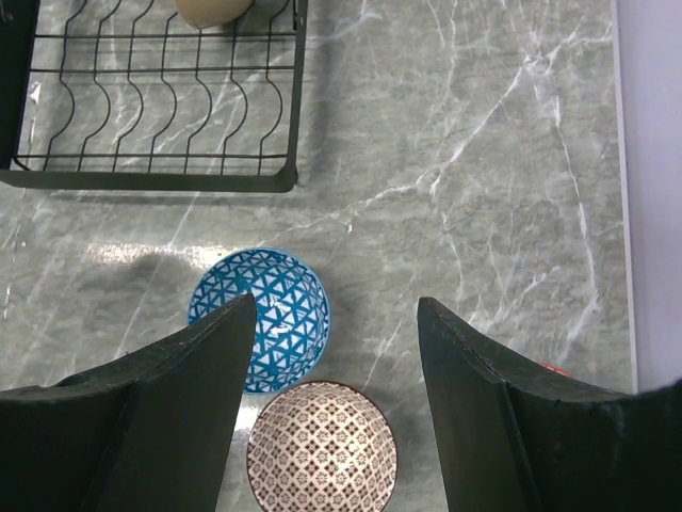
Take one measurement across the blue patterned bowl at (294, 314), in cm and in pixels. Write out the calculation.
Physical size ≈ 11.5 cm
Edges: (221, 261), (309, 369)
Apparent size = √((309 - 221)² + (369 - 261)²) = 139 px
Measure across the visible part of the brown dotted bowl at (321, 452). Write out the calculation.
Physical size ≈ 11.4 cm
Edges: (247, 446), (395, 446)
Apparent size = 395 - 247 = 148 px
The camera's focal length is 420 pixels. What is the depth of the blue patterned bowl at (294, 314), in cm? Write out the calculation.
Distance from the camera = focal length × physical size / apparent size = 420 × 11.5 / 139 = 34.7 cm
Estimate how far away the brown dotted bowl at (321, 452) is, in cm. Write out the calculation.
Distance from the camera = focal length × physical size / apparent size = 420 × 11.4 / 148 = 32.4 cm
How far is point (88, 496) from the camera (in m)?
0.06
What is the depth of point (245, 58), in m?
0.43
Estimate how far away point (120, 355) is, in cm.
39.7
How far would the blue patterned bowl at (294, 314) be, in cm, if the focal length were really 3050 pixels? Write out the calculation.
Distance from the camera = focal length × physical size / apparent size = 3050 × 11.5 / 139 = 252.3 cm
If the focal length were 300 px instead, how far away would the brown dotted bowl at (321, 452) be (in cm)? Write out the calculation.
Distance from the camera = focal length × physical size / apparent size = 300 × 11.4 / 148 = 23.1 cm
